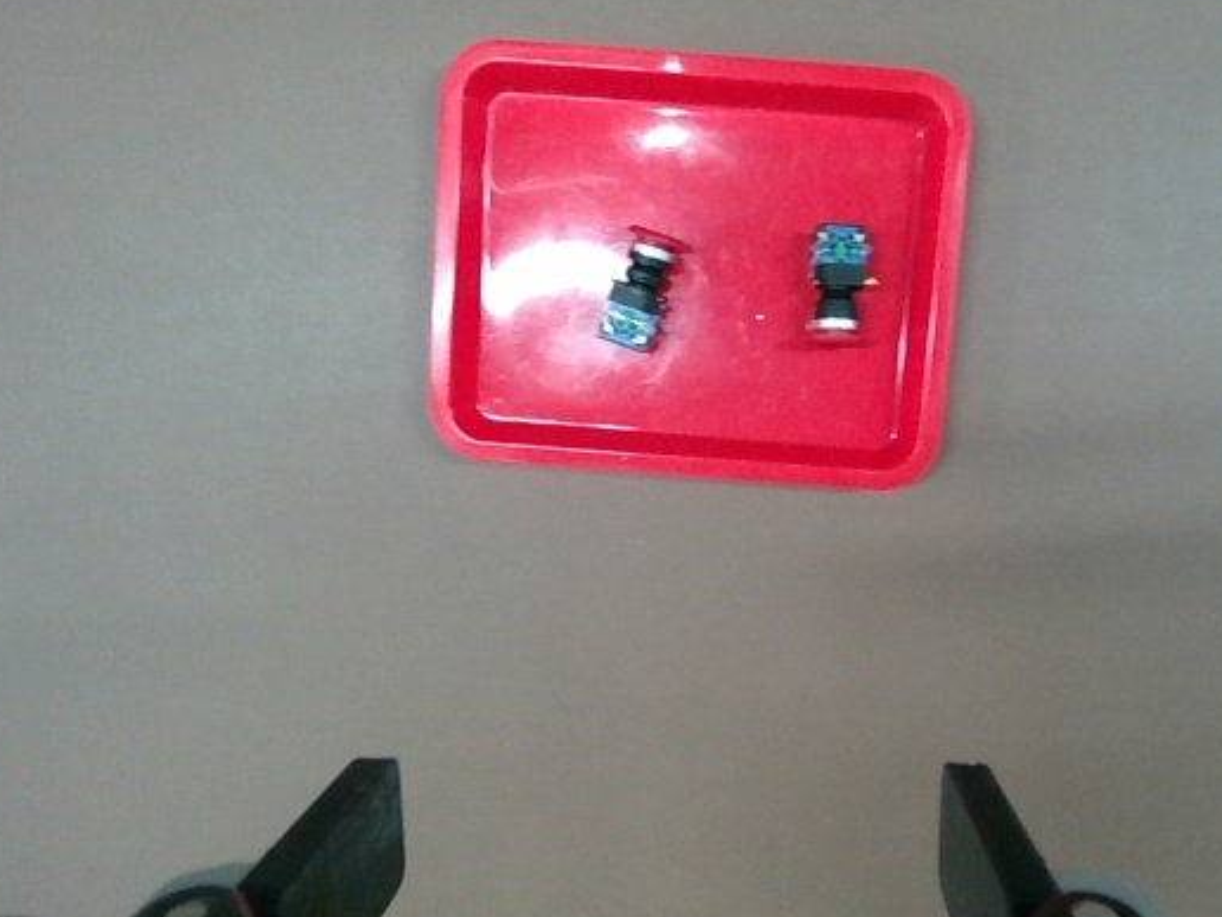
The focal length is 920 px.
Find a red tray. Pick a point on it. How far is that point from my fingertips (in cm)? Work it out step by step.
Where the fingertips would meet: at (672, 819), depth ≈ 16.4 cm
Red tray: at (567, 143), depth ≈ 60.2 cm
Forward = object depth - fingertip depth = 60.2 - 16.4 = 43.8 cm
Right of the fingertips ≈ -9.7 cm
Down from the fingertips ≈ -27.8 cm
Total distance = √(forward² + right² + down²) = √(43.8² + (-9.7)² + (-27.8)²) = 52.8 cm
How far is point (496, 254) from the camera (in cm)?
61.2
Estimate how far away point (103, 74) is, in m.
0.596
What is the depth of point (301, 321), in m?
0.618
